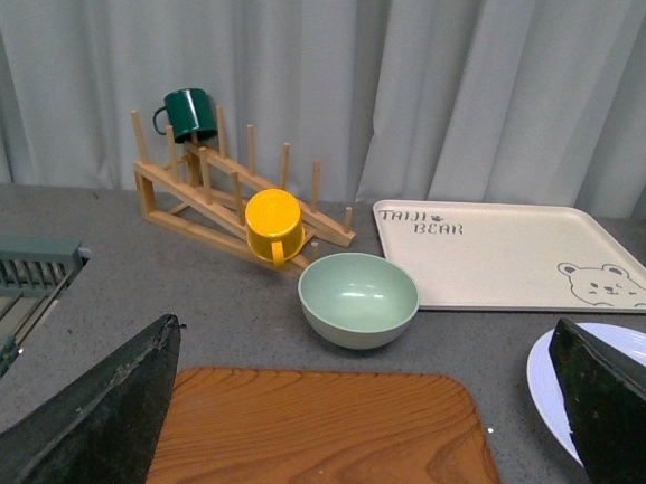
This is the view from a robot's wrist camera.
How much farther from the viewer is the surface at [558, 180] than the surface at [69, 397]? A rough figure will do. About 70 cm
I need the actual distance from the surface at [175, 110] to the surface at [240, 318], not the on-screen one. A rough figure will do. About 36 cm
Report the depth value at the surface at [240, 318]. A rough figure will do. About 53 cm
Give the depth of the surface at [626, 18] relative to the camera. A rough figure will do. About 63 cm
Tell me the distance from the viewpoint to the surface at [521, 58]. A rough figure will do. About 66 cm
What's the camera depth reading for the surface at [358, 198]? A rough figure will do. About 79 cm
what is distance between the surface at [626, 18] and the surface at [69, 397]
A rough figure will do. About 80 cm
Please tell me the depth of the surface at [175, 110] as seen from the camera. A rough figure will do. About 68 cm
